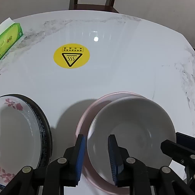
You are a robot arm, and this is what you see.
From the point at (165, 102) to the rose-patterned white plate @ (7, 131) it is 39.0 cm.
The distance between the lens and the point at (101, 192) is 17.5 cm.
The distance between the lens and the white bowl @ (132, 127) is 15.9 cm.
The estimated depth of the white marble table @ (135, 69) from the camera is 31.6 cm.
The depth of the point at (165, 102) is 28.6 cm.
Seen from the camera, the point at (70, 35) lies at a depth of 34.1 cm.
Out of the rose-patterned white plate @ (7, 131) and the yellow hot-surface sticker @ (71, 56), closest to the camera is the rose-patterned white plate.
